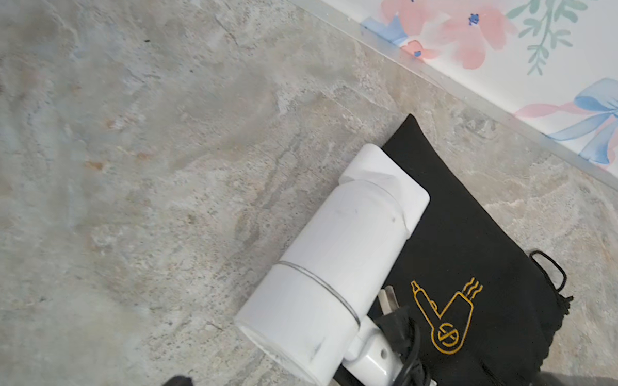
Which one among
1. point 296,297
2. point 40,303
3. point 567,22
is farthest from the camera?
point 567,22

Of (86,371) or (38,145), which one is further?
(38,145)

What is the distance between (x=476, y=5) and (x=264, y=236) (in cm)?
29.2

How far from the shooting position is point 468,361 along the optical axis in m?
0.271

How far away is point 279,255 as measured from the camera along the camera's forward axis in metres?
0.264

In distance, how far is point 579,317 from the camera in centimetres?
34.8

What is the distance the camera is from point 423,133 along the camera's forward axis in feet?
1.133

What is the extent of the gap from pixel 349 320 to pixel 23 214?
0.640 ft

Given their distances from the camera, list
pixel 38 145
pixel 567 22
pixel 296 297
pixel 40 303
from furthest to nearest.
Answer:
pixel 567 22, pixel 38 145, pixel 40 303, pixel 296 297

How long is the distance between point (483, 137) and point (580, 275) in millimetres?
196

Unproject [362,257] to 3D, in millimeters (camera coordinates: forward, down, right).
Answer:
(214, 38, 35)

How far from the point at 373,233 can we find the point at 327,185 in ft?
0.270

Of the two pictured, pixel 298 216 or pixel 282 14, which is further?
pixel 282 14

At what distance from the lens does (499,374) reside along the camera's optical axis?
275 mm

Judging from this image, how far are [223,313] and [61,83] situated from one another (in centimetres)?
17.5

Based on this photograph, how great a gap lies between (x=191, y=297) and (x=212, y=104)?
5.24 inches

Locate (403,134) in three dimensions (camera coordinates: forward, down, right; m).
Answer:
(0.311, -0.050, 0.089)

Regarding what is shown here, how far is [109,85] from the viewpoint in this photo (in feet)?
0.858

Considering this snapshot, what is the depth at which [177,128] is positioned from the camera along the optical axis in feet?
0.878

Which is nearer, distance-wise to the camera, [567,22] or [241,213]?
[241,213]

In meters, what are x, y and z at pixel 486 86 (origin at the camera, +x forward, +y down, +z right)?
(0.401, -0.124, 0.221)

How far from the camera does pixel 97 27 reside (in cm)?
27.0

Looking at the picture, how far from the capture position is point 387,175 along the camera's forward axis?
26.3 centimetres
